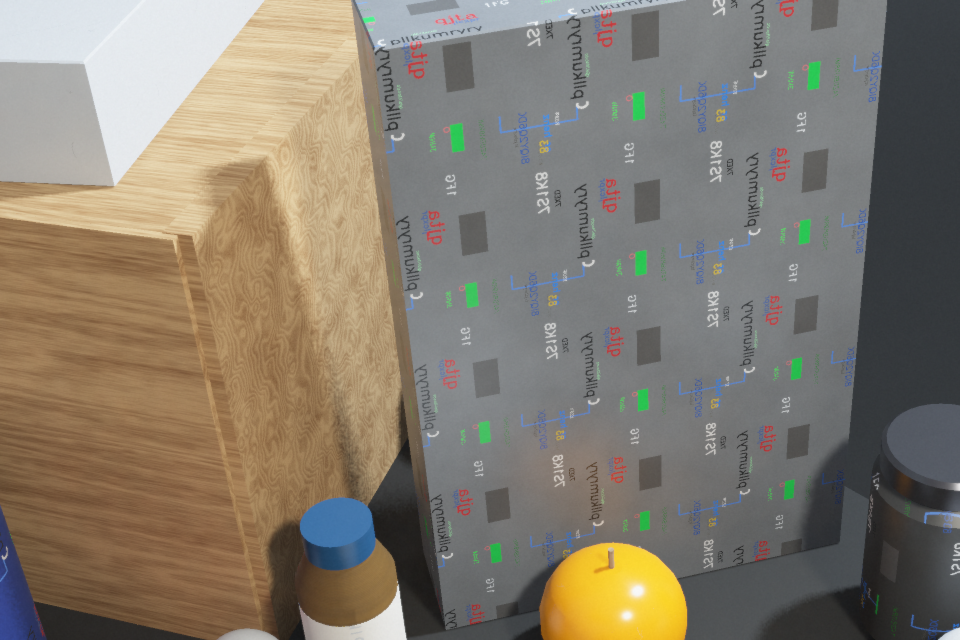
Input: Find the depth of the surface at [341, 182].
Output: 67.8 cm.
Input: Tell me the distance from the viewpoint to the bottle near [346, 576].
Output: 60.7 cm.
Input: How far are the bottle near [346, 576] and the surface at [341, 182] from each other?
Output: 18.3 cm.
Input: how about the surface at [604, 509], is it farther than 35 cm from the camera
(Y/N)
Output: Y.
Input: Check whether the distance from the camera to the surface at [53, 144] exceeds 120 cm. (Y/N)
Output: N.
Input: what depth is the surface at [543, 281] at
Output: 59.0 cm.
